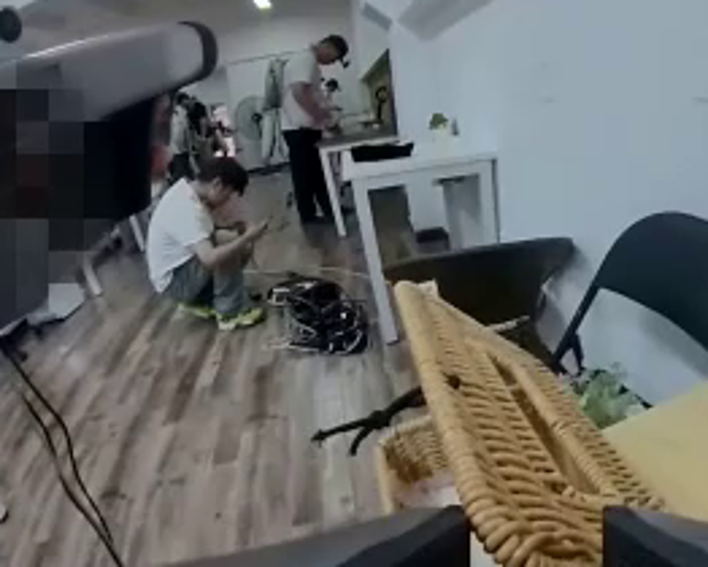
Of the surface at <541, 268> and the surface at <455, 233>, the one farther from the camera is the surface at <455, 233>.
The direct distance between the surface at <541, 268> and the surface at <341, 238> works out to 9.0 ft.
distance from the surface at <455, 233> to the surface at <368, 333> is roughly 3.2 ft
